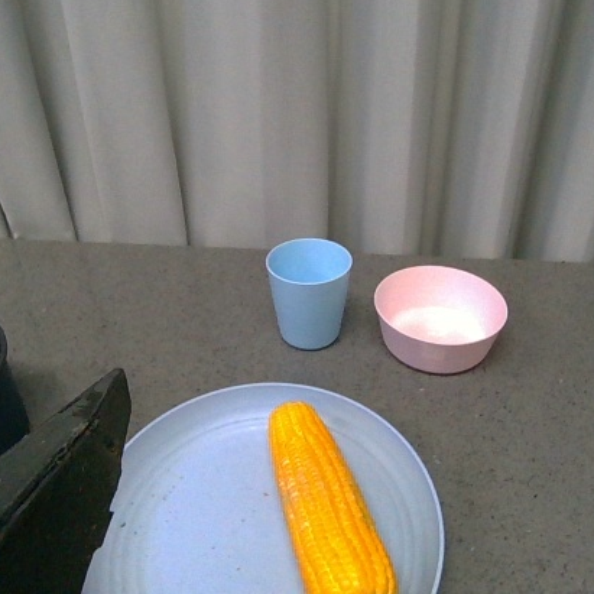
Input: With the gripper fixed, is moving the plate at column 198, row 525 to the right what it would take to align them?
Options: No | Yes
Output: Yes
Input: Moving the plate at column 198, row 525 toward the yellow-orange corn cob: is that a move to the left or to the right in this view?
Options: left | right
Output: right
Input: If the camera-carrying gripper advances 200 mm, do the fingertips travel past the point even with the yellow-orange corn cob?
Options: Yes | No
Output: Yes
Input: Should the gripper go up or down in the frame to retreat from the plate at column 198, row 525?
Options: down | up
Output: up
